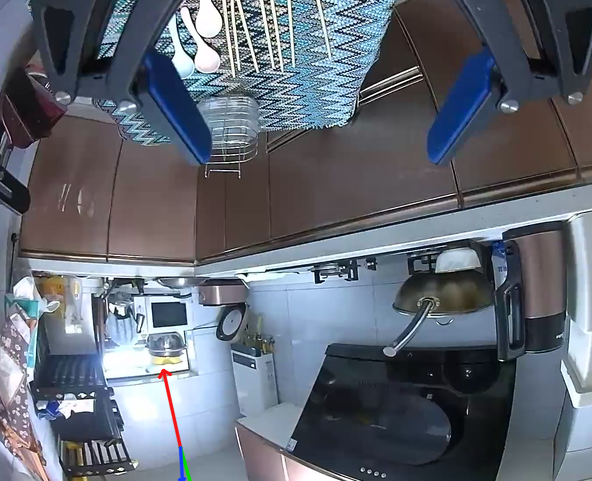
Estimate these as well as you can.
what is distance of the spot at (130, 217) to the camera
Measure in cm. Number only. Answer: 105.6
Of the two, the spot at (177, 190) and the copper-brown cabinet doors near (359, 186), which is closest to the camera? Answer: copper-brown cabinet doors near (359, 186)
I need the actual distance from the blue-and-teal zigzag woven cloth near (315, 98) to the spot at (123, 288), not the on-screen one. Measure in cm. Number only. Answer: 150.5
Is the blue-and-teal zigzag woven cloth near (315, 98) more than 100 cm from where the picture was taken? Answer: No.
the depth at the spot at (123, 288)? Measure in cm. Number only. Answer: 138.3
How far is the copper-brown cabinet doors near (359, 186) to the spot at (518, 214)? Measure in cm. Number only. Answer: 36.3
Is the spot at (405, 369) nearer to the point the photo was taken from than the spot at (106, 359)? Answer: Yes.
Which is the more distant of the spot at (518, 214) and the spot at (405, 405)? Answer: spot at (405, 405)
